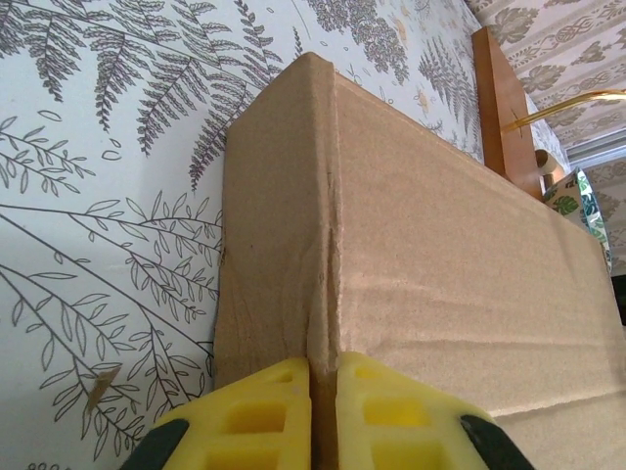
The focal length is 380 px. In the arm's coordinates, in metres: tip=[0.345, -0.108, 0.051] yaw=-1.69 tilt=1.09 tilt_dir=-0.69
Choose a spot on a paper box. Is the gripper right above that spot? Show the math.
Paper box: at (440, 284)
Spot straight below the gripper: (233, 379)
Gap right in the picture ~ 0.048 m
Gap up in the picture ~ 0.030 m
Picture right, in the arm's axes = (cos(yaw), sin(yaw)) = (cos(-1.69), sin(-1.69)) = (-0.119, -0.993)
Picture up, in the arm's axes = (-sin(yaw), cos(yaw)) = (0.993, -0.119)
Move = gap right * picture right + gap up * picture up = 0.048 * (-0.119, -0.993) + 0.030 * (0.993, -0.119) = (0.024, -0.051) m
Goal = tip + move = (0.345, -0.108) + (0.024, -0.051) = (0.369, -0.159) m
Distance to move = sqrt(0.024**2 + (-0.051)**2) = 0.056 m
Lined up (within 0.02 m)? 0.056 >= 0.02, so no
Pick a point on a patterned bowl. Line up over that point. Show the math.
Patterned bowl: at (577, 206)
Spot straight below the gripper: (233, 379)
Gap right in the picture ~ 0.362 m
Gap up in the picture ~ 0.169 m
Picture right, in the arm's axes = (cos(yaw), sin(yaw)) = (cos(-1.69), sin(-1.69)) = (-0.119, -0.993)
Picture up, in the arm's axes = (-sin(yaw), cos(yaw)) = (0.993, -0.119)
Move = gap right * picture right + gap up * picture up = 0.362 * (-0.119, -0.993) + 0.169 * (0.993, -0.119) = (0.125, -0.380) m
Goal = tip + move = (0.345, -0.108) + (0.125, -0.380) = (0.470, -0.488) m
Distance to move = sqrt(0.125**2 + (-0.380)**2) = 0.400 m
Lined up before the move (within 0.02 m)? 0.400 >= 0.02, so no
